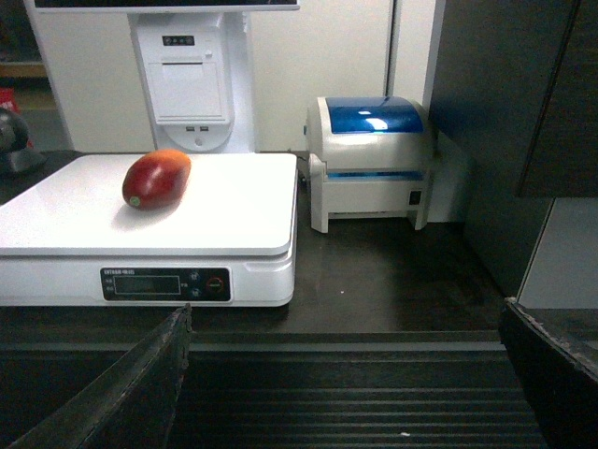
> Is the spot at pixel 559,304 less than 600 millimetres out from the lens?
Yes
> Quick one: depth of the printer near 371,159? Use mm. Number only.
506
> Give me the range from the camera to the spot at pixel 229,146. Use mm. Number only.
681
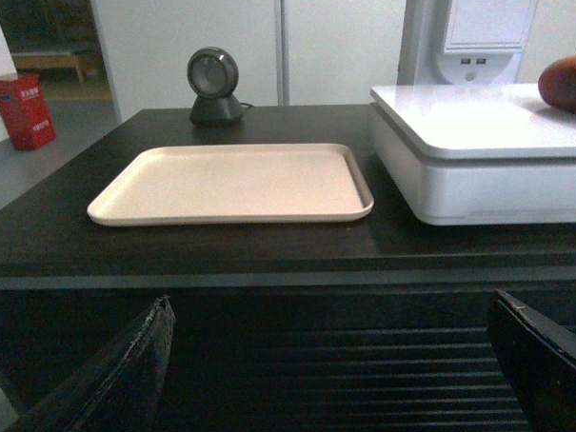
> Is the tray near 229,184 less than 320 millimetres out from the lens?
No
> Quick one: depth of the spot at pixel 248,130? Use mm. Number only.
695
> Give me the range from the camera to the spot at pixel 149,166. Use mm. Number only.
542
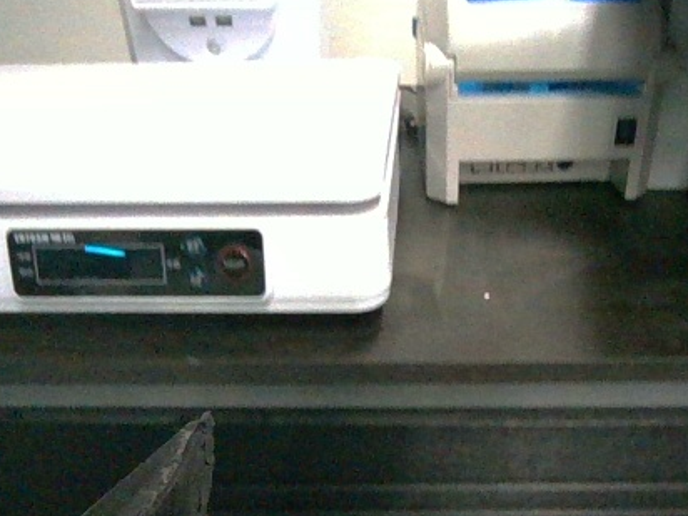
> Is the black checkout counter near 590,298 less than 200 millimetres out from the lens?
No
> Quick one: depth of the white-and-blue printer near 540,79? Use mm. Number only.
474
> Give me the range from the camera to the spot at pixel 583,471. Use mm. Number only.
371
